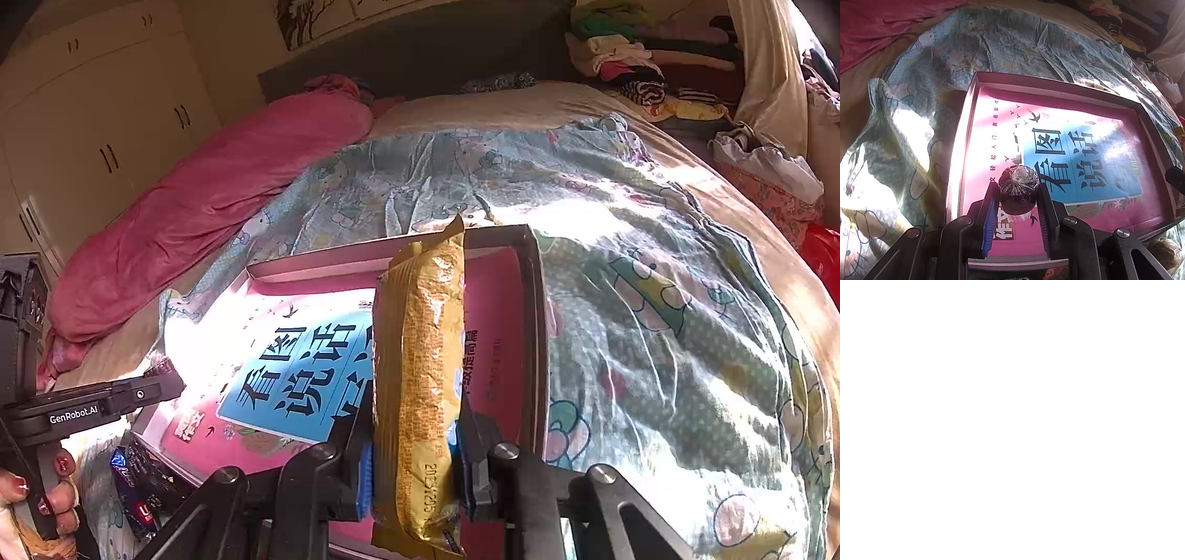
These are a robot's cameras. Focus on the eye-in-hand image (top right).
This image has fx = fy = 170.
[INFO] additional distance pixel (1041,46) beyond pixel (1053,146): 19.1 cm
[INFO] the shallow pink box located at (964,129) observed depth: 17.7 cm
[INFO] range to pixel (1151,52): 112.6 cm
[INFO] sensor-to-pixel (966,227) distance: 7.2 cm
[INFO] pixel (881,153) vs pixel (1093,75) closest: pixel (881,153)
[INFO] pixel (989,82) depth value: 23.6 cm
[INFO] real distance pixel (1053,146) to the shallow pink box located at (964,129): 10.5 cm
